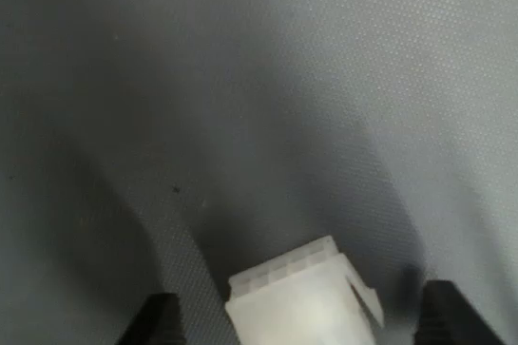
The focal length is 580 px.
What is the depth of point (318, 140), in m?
0.112
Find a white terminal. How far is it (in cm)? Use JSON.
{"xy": [301, 319], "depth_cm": 11.3}
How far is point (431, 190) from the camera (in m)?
0.115
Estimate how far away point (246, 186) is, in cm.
11.5
